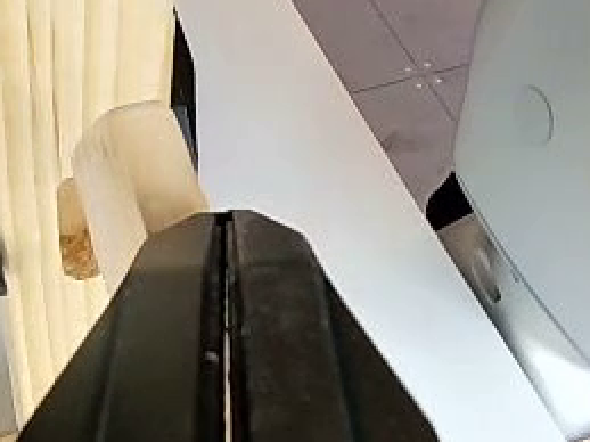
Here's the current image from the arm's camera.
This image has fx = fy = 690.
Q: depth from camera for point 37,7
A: approx. 11.1 cm
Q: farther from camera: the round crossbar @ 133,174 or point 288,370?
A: the round crossbar @ 133,174
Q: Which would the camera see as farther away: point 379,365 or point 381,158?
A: point 381,158
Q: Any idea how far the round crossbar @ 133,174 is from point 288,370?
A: approx. 4.9 cm
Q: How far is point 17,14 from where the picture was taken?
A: approx. 11.1 cm
